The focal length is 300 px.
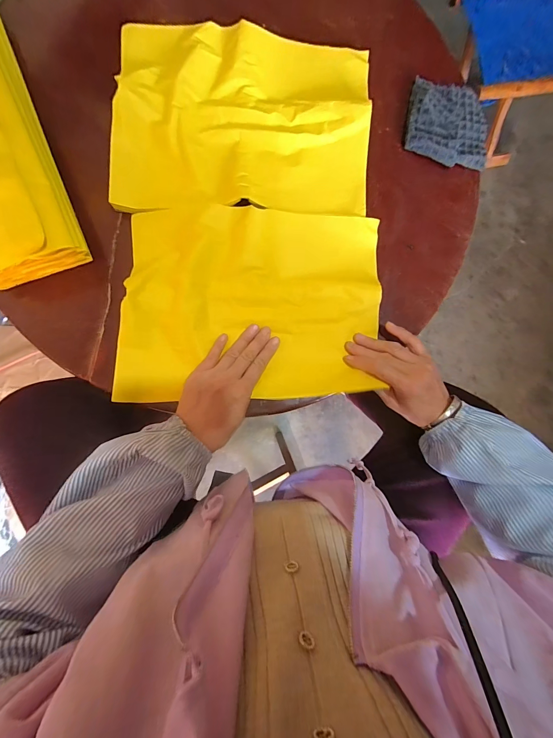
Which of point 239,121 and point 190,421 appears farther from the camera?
point 239,121

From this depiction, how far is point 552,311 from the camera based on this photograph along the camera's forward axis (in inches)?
36.88

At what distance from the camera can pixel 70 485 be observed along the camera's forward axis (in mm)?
303

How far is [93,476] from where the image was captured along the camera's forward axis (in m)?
0.31

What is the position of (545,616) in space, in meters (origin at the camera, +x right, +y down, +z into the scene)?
(0.211, 0.194, 0.237)

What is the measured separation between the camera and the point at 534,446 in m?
0.35

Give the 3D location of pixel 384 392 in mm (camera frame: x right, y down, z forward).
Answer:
(149, 33, 414)

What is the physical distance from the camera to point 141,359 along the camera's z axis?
38.9 centimetres

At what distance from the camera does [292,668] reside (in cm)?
17.8

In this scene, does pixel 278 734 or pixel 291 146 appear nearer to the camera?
pixel 278 734

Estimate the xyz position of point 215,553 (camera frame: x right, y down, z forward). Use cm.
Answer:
(-4.7, 14.3, 23.4)

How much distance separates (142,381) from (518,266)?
3.924 ft

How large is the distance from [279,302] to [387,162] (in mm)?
262

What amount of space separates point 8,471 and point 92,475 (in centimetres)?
18.8

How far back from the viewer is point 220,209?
1.315 ft

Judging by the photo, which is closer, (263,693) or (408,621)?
(263,693)

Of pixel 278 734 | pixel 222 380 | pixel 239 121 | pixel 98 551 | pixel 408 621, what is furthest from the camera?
pixel 239 121

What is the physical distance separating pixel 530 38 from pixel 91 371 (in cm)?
116.3

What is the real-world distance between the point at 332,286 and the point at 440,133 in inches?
10.78

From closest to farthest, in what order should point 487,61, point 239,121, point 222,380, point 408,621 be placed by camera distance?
point 408,621, point 222,380, point 239,121, point 487,61

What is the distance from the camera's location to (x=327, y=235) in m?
0.41

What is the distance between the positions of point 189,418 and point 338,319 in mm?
240

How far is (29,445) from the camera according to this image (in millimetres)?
426
